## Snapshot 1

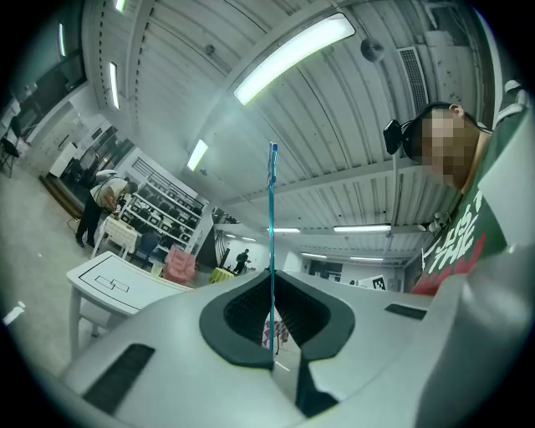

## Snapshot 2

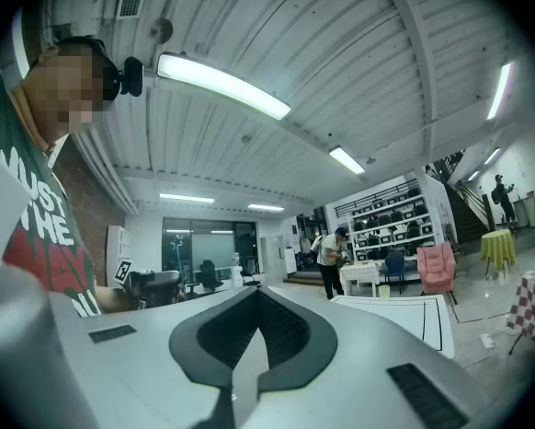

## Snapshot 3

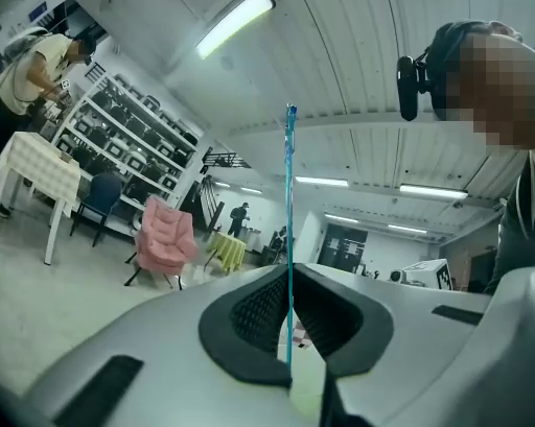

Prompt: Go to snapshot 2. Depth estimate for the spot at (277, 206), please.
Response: 4.49m

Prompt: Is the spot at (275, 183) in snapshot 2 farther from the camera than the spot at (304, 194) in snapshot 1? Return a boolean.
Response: true

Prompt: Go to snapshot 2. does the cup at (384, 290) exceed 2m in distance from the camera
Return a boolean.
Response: false

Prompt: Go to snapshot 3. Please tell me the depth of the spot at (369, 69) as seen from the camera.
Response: 1.03m

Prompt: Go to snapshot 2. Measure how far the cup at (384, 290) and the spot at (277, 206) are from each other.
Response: 3.90m

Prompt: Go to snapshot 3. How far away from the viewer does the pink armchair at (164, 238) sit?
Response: 1.74m

